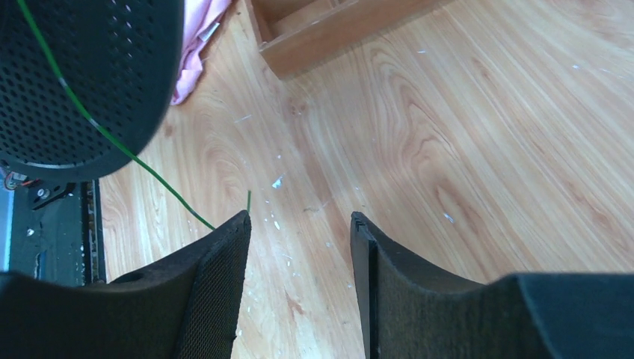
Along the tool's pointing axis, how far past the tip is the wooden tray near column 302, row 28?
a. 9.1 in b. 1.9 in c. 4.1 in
a

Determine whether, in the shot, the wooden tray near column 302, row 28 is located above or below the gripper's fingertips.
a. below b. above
b

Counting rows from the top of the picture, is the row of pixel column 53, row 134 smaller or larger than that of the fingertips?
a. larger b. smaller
b

